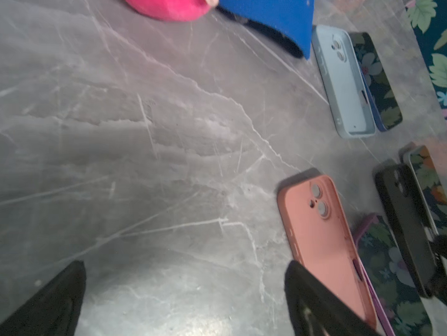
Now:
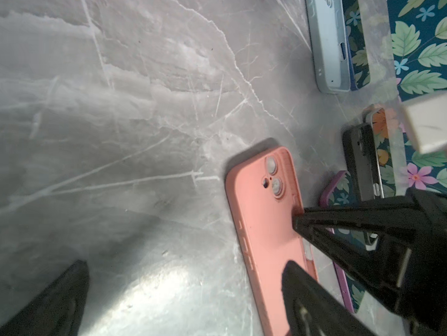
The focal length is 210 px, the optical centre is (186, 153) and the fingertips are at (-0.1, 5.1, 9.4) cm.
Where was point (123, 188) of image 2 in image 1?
[166, 232]
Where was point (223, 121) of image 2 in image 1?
[244, 175]
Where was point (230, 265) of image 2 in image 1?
[257, 303]
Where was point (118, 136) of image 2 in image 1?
[163, 193]
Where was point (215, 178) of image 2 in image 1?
[239, 224]
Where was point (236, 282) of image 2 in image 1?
[264, 322]
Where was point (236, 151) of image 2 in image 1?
[257, 199]
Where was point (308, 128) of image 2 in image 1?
[332, 174]
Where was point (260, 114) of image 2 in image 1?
[279, 166]
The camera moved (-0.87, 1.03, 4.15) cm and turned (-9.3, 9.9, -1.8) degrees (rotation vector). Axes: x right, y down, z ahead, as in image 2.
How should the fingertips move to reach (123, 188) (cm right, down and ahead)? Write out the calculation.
In image 1: (166, 232)
Lens distortion: small
Without the rotation = (166, 232) rotated by (9.3, -9.9, 1.8) degrees = (128, 196)
Shift in y = 196 − 188 = 8 px, too small to triangulate
Estimated depth ≈ 11.1 cm
Right of the camera ≈ -3.4 cm
Down from the camera ≈ 1.7 cm
Offset = (right, down, depth) − fingertips = (-3.4, 1.7, 11.1) − (-0.1, 5.1, 9.4) = (-3.3, -3.4, 1.7) cm
Would closing now pinch that exact spot? no
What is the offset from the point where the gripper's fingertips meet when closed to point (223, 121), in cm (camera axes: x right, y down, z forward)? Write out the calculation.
In image 1: (244, 175)
Lens distortion: small, but non-square pixels can throw off triangulation
Estimated depth ≈ 15.6 cm
Right of the camera ≈ 2.7 cm
Down from the camera ≈ -2.2 cm
Offset = (right, down, depth) − fingertips = (2.7, -2.2, 15.6) − (-0.1, 5.1, 9.4) = (2.8, -7.3, 6.2) cm
Would closing now pinch that exact spot? no
